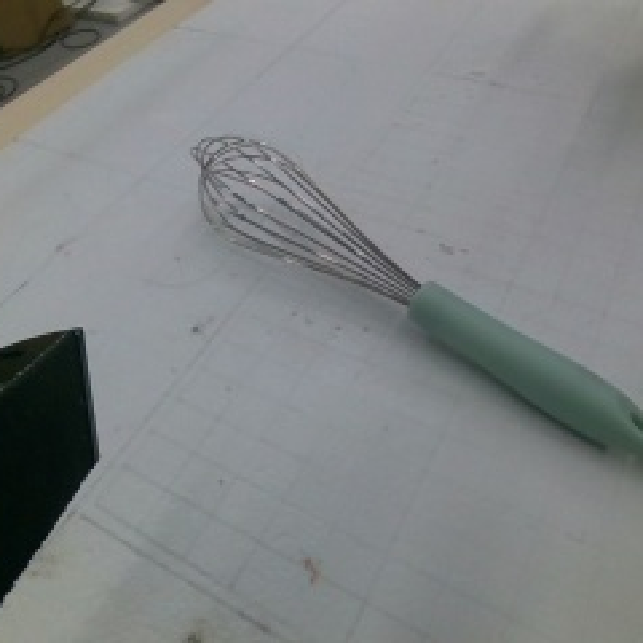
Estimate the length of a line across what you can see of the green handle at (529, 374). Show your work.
True span ~ 2.2 cm
Endpoints: (519, 392), (545, 349)
Span in pixels = sqrt((545 - 519)**2 + (392 - 349)**2) = 50 px
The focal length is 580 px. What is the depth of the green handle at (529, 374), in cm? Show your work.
Distance = focal length * true span / span in pixels = 580 * 2.2 / 50 = 25.5 cm
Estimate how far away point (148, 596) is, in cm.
22.2
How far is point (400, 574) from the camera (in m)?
0.220
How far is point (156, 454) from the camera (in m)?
0.260
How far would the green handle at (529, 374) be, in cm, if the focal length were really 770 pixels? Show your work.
Distance = focal length * true span / span in pixels = 770 * 2.2 / 50 = 33.9 cm
